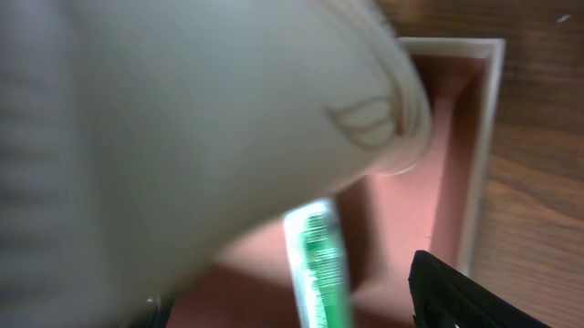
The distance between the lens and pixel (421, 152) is 7.6 inches.
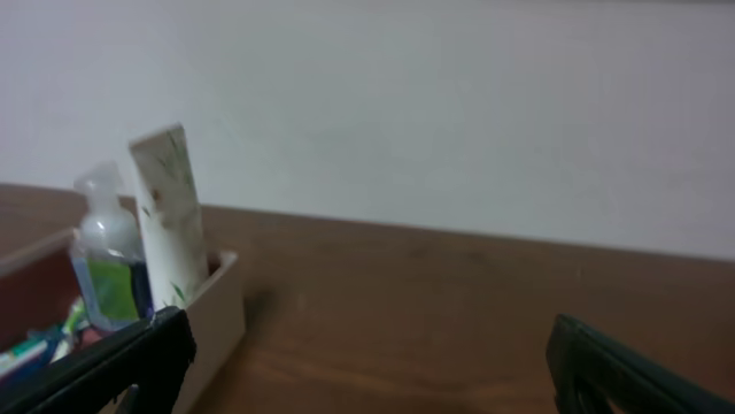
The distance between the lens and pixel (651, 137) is 20.7 inches.
